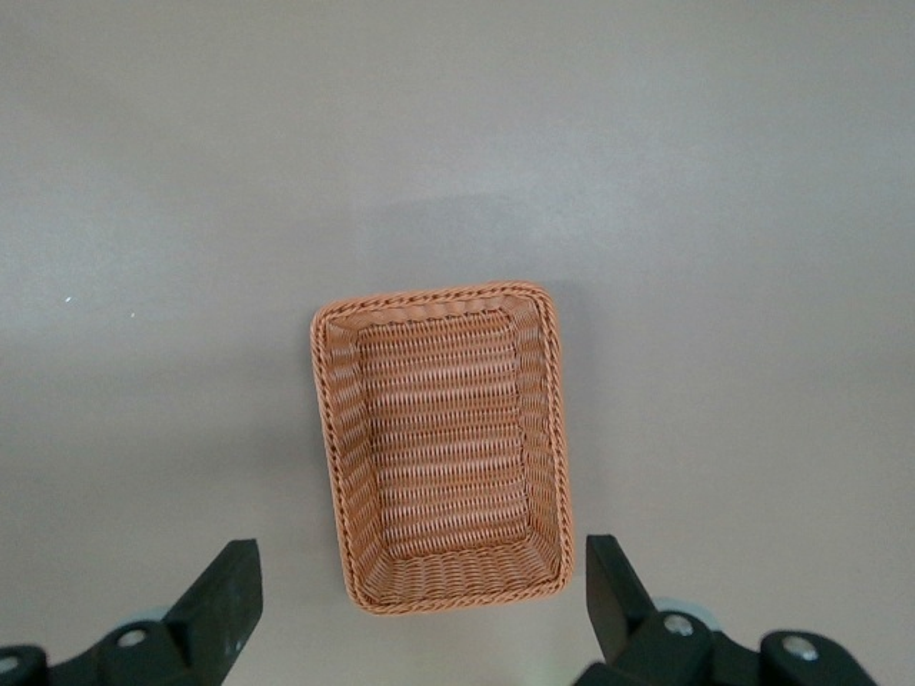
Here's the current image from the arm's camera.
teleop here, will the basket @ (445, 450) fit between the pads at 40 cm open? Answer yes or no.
Yes
